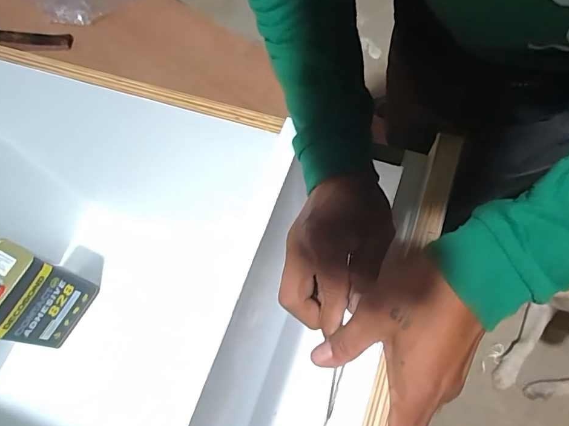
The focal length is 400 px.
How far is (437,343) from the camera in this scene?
0.24m

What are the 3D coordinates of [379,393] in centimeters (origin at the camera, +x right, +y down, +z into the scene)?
(6.8, 13.0, 27.5)

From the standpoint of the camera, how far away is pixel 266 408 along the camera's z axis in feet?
2.45

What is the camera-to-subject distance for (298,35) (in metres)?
0.35

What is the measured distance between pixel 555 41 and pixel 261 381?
70.6 cm

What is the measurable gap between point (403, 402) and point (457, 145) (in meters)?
0.22

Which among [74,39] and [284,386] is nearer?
[284,386]

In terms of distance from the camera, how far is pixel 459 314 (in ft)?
0.79

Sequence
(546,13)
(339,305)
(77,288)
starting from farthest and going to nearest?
(77,288) > (339,305) > (546,13)

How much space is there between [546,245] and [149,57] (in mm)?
1516

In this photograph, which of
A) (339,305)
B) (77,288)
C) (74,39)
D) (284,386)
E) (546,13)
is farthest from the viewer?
(74,39)

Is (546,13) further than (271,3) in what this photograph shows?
No

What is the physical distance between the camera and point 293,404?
753 millimetres

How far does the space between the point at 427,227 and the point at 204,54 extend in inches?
56.62

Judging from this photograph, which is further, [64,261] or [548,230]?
[64,261]

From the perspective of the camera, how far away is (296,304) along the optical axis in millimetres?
308

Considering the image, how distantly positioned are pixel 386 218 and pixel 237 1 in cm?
151.5

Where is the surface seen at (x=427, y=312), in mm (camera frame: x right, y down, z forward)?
(88, 62, 243)

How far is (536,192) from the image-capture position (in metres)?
0.24

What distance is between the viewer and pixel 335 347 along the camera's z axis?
0.29 meters

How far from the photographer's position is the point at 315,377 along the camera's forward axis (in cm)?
77.0

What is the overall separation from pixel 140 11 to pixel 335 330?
1521mm

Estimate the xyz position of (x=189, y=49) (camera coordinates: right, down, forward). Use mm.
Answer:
(-355, -602, 1543)
